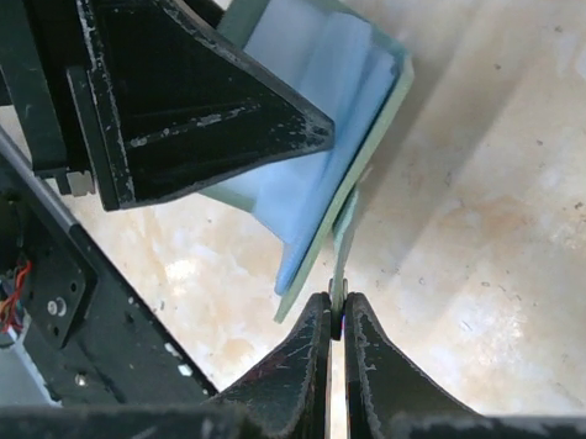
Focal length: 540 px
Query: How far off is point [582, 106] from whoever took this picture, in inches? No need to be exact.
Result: Roughly 7 inches
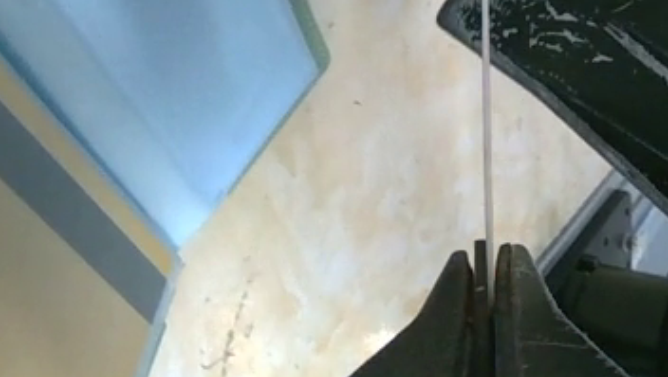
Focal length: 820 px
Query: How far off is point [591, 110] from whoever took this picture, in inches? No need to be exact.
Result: Roughly 7 inches
